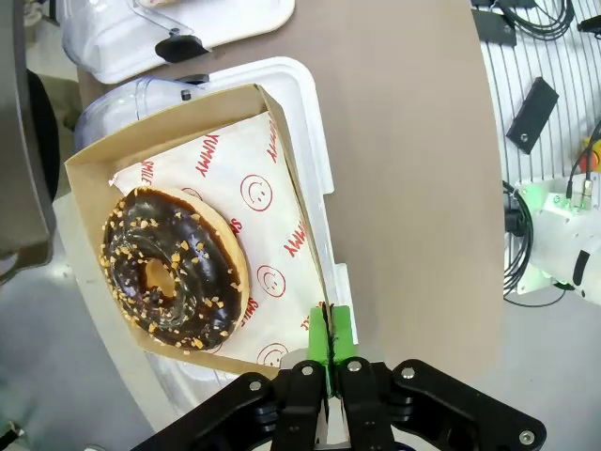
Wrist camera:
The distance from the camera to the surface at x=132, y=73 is 39.3cm.
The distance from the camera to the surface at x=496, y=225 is 44.9cm.
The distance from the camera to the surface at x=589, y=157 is 48.4cm.
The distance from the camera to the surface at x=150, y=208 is 15.2cm.
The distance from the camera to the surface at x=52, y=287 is 158.1cm.
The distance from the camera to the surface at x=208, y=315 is 15.6cm.
